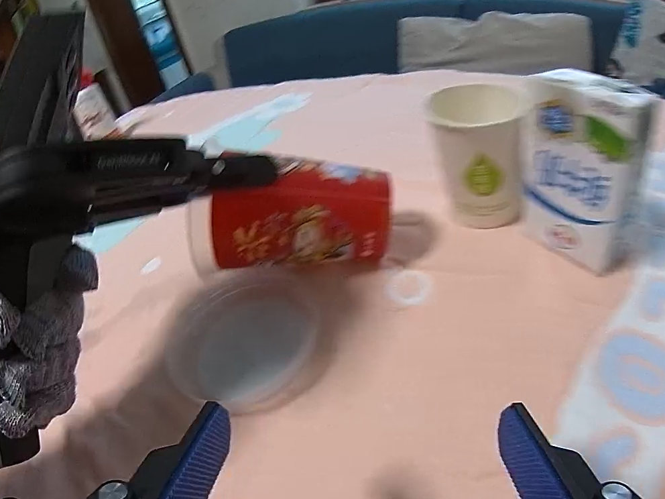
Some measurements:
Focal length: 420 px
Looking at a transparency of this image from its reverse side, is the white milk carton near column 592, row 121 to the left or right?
left
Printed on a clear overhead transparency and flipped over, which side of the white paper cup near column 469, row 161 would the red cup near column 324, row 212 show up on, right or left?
right
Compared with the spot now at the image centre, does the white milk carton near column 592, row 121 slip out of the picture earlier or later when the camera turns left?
earlier
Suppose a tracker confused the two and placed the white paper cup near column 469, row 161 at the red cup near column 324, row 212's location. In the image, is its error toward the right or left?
left
